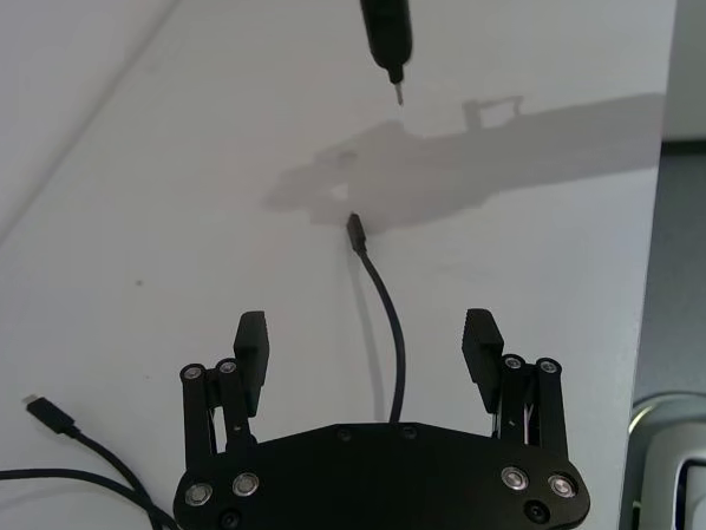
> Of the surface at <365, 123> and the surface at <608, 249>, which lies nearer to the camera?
surface at <608, 249>
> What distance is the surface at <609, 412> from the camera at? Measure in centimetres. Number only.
26.0
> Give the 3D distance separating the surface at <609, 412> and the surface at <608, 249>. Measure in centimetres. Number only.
12.0
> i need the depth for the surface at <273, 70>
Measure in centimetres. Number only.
52.0
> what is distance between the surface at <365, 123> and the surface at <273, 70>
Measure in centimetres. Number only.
15.3
